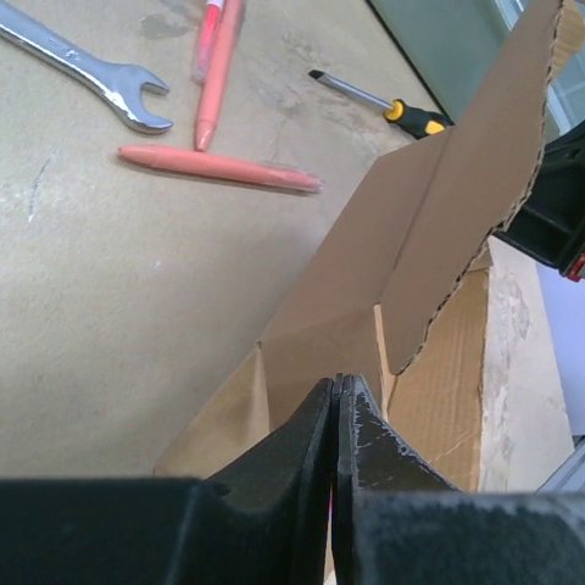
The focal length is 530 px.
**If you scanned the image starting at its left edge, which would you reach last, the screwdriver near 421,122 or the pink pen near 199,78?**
the screwdriver

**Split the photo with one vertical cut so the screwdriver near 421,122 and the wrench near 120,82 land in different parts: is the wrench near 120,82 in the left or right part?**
left

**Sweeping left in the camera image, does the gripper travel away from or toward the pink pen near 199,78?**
toward

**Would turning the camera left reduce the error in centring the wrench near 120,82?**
yes

